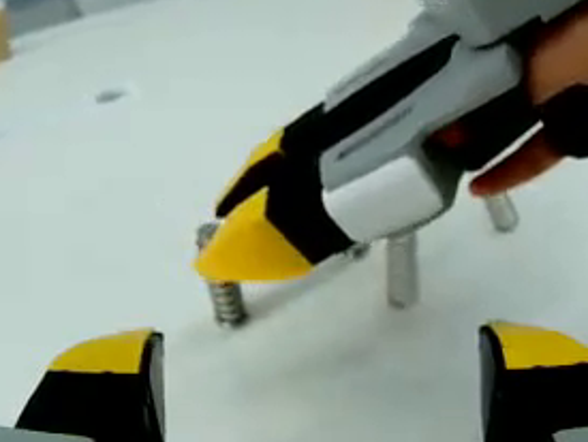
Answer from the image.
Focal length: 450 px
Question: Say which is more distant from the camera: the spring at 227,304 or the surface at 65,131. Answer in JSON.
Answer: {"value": "surface at 65,131"}

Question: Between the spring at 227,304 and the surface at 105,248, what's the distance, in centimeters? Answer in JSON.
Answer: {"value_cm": 10.7}

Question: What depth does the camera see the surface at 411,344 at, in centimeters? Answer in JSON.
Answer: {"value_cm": 20.4}

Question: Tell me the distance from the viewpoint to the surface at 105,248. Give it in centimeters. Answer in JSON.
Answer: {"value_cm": 27.1}

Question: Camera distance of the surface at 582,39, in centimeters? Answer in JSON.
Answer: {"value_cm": 9.9}

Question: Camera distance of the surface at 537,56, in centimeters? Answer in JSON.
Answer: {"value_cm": 10.6}

